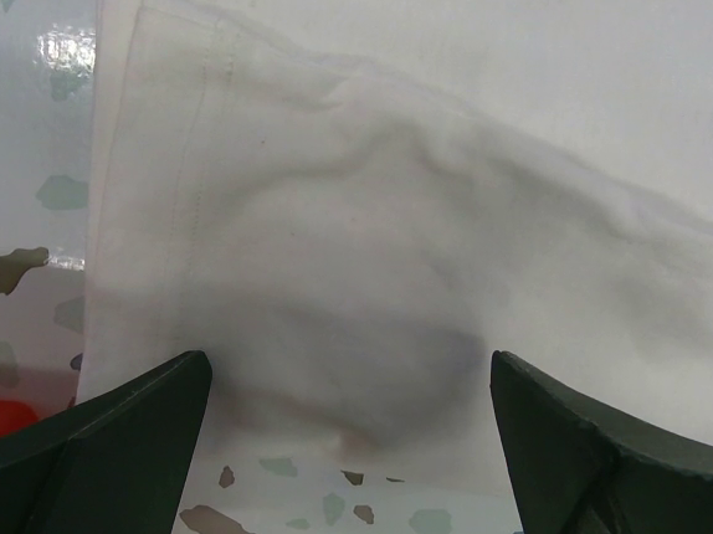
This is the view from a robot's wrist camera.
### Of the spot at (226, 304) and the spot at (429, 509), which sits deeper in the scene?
The spot at (429, 509)

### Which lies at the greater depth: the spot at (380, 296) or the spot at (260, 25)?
The spot at (380, 296)

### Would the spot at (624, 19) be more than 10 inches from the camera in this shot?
No

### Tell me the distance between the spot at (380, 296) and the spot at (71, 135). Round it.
~4 inches

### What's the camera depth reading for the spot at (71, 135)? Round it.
~5 inches

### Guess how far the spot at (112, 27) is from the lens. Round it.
~5 inches

